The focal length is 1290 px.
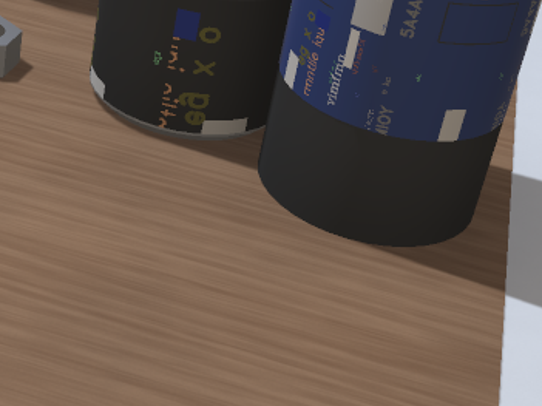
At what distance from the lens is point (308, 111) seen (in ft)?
1.354

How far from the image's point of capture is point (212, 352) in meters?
0.361

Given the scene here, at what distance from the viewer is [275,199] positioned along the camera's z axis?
43.5 centimetres

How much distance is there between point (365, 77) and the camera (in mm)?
395

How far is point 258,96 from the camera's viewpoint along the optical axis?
45.6 cm

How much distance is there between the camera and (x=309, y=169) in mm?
419
